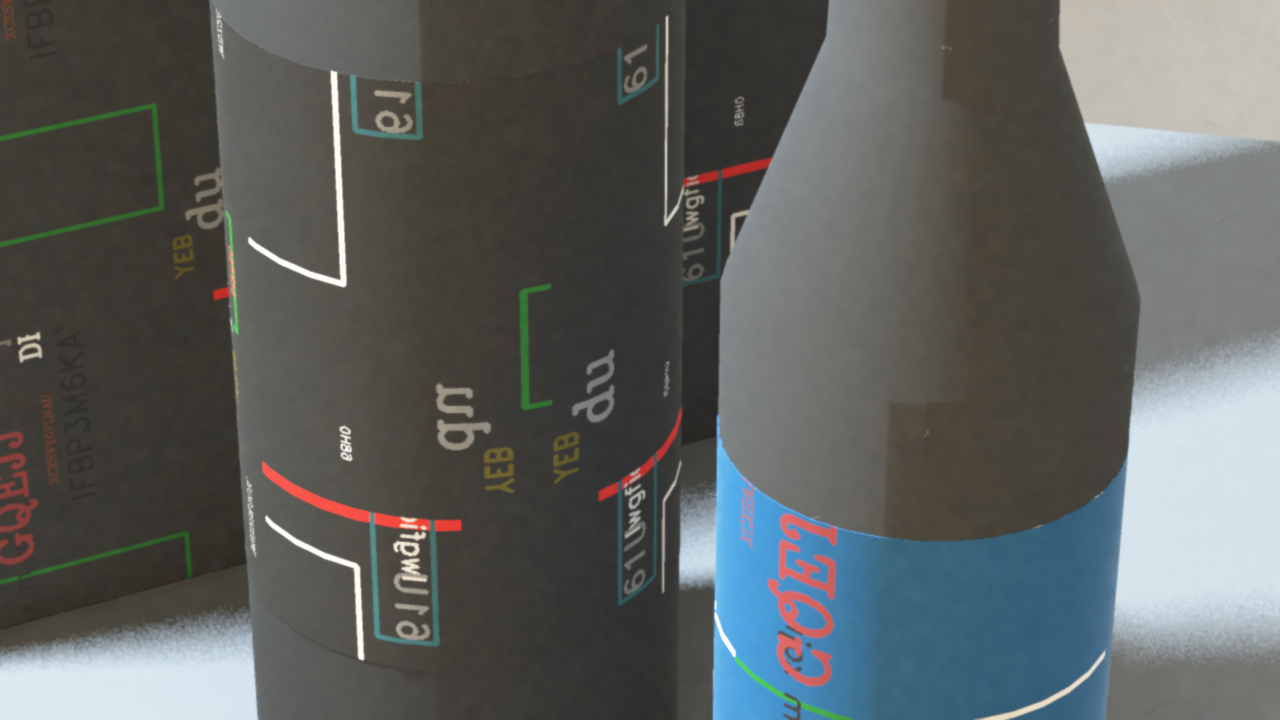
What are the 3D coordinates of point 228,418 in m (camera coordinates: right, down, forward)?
(-0.078, 0.011, 0.684)

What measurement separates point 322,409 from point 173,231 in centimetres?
8.6

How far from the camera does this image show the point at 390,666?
1.993 feet

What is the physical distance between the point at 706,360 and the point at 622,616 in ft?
0.408

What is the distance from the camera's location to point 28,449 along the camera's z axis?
0.667 metres

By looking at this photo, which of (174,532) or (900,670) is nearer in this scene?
(900,670)

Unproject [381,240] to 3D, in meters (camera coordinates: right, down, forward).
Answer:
(-0.040, -0.019, 0.564)

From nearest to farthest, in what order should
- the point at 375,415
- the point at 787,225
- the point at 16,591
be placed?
the point at 787,225
the point at 375,415
the point at 16,591

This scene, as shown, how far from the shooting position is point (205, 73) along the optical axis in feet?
2.120

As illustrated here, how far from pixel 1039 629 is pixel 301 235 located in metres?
0.135

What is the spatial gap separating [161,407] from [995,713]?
8.32 inches

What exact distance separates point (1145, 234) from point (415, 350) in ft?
0.933

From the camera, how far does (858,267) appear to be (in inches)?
19.42

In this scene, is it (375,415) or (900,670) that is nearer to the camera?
(900,670)

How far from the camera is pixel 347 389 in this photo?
1.907 ft

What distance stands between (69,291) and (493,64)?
13.8 centimetres

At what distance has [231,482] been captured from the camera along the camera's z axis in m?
0.691

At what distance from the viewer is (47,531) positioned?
678mm

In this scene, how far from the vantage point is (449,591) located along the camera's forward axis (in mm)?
598

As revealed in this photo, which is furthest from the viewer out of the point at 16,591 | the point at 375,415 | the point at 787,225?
the point at 16,591

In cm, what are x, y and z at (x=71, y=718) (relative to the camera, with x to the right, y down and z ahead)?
(-10.3, 6.5, 66.1)

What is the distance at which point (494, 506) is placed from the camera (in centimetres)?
59.0
